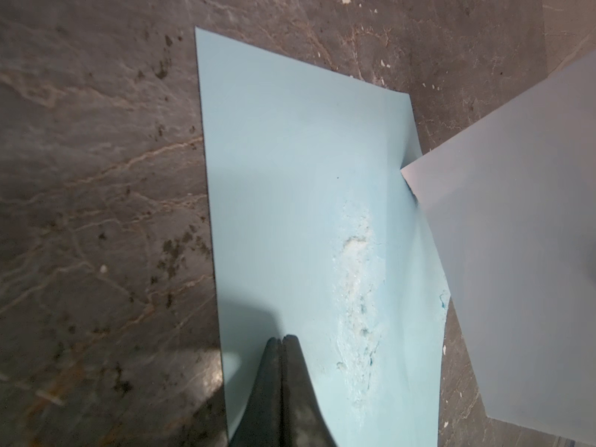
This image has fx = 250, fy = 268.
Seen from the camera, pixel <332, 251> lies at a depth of 12 centimeters.
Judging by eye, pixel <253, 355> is 9 centimeters from the camera.
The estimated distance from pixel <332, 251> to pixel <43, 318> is 10 centimeters.
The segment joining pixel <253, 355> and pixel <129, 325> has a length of 4 centimeters.
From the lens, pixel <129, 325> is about 7 centimeters away.
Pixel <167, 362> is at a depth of 8 centimeters.
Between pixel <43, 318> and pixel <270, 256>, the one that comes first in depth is pixel <43, 318>.
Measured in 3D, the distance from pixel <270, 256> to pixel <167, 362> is 5 centimeters.
